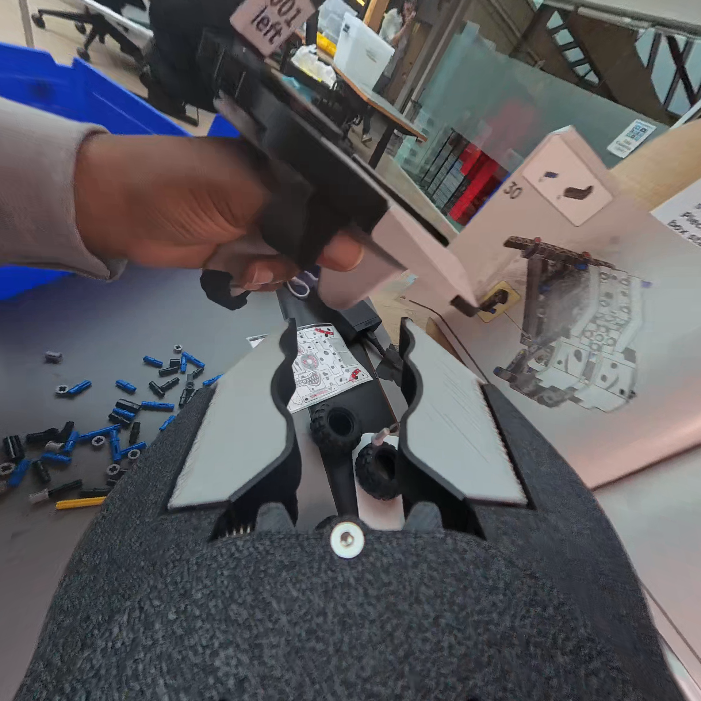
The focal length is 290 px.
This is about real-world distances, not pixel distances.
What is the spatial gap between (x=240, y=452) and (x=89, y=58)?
353.9 cm

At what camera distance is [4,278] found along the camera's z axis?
9.23 inches

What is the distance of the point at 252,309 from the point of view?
1.249 feet

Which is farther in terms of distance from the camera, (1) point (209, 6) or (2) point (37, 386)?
(2) point (37, 386)

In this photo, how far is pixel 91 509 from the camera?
19.4cm

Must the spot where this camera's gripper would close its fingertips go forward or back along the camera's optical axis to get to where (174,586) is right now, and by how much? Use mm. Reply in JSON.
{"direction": "back", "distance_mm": 107}

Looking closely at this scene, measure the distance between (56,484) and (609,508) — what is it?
1.078ft

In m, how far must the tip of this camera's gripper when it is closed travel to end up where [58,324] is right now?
0.275

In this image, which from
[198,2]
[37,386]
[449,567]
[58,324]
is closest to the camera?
[449,567]

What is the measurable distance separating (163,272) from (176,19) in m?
0.274

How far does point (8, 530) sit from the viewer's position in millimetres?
172

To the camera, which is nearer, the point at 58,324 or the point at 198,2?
the point at 198,2

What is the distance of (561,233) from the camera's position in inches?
6.89

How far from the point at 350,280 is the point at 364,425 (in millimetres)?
233

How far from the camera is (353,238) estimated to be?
135mm

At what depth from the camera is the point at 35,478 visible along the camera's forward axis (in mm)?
190

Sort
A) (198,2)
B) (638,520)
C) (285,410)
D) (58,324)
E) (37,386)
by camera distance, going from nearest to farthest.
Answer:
(285,410) < (198,2) < (638,520) < (37,386) < (58,324)

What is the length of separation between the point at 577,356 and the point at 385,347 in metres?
0.308

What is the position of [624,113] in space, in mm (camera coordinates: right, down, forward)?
(2727, -2353, 2923)

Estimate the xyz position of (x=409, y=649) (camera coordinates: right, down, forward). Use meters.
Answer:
(0.008, 0.041, 0.040)

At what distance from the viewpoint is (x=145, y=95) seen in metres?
2.240

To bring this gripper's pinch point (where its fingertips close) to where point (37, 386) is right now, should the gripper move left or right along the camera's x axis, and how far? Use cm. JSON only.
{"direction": "left", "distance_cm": 23.6}

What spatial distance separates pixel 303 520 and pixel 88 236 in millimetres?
242

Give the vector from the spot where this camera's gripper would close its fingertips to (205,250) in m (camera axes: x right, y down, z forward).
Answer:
(-0.083, -0.043, 0.016)

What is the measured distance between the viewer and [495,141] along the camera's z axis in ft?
13.007

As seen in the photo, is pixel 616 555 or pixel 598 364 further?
pixel 598 364

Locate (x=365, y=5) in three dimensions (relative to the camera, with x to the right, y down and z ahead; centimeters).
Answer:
(22.1, -514.5, 438.8)
